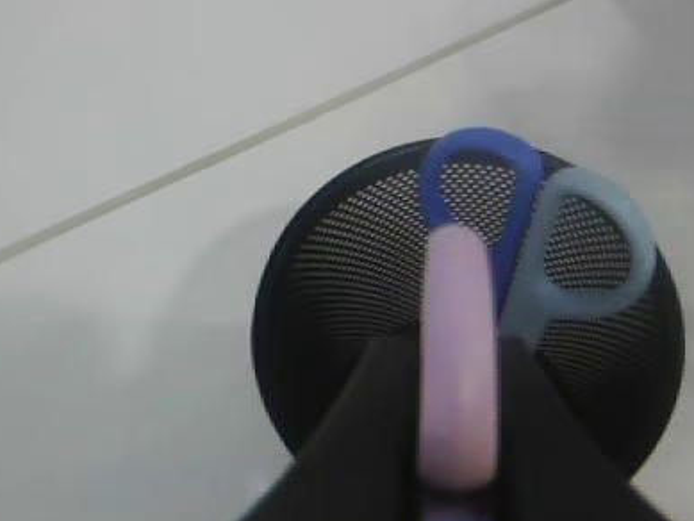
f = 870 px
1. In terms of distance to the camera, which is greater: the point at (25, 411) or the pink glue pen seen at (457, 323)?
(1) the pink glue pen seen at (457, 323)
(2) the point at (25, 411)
2
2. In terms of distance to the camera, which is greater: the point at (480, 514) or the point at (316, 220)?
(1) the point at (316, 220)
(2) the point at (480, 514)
1
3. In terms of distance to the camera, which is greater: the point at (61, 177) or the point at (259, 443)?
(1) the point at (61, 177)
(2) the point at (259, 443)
1
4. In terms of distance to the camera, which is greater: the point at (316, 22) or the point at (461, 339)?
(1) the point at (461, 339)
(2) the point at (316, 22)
2
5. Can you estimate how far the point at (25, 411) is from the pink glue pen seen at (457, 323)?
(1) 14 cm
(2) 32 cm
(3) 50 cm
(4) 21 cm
4
